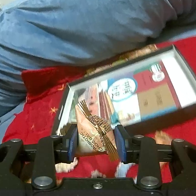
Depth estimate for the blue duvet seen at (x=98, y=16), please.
Maybe 17.7 in.
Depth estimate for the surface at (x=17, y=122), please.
Maybe 20.9 in.
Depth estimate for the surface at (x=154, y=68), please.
Maybe 17.0 in.
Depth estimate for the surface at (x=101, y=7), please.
Maybe 17.0 in.
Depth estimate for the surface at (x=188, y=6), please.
Maybe 17.5 in.
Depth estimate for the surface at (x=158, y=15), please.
Maybe 17.8 in.
